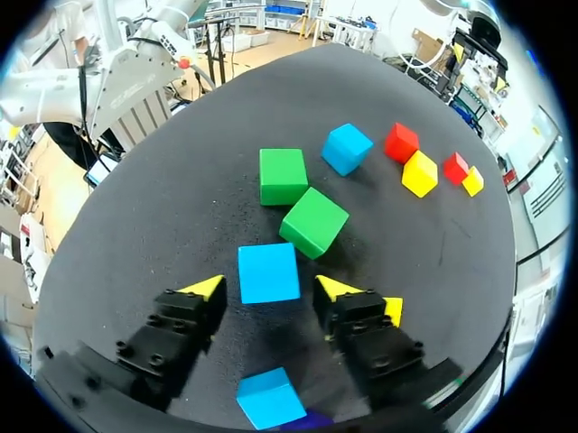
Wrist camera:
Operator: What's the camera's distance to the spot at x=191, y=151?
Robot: 16.1 centimeters
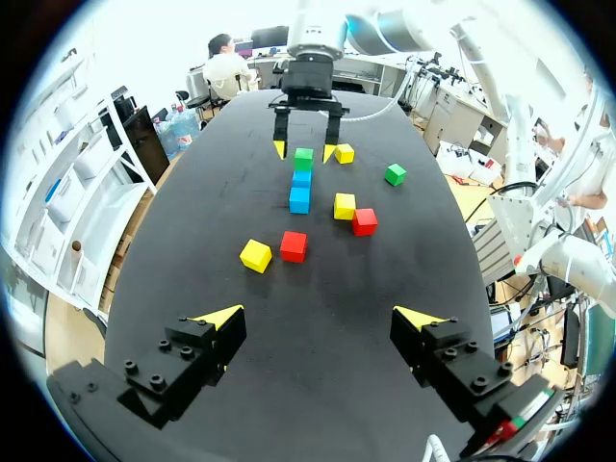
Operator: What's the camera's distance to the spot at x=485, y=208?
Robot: 145.8 centimeters
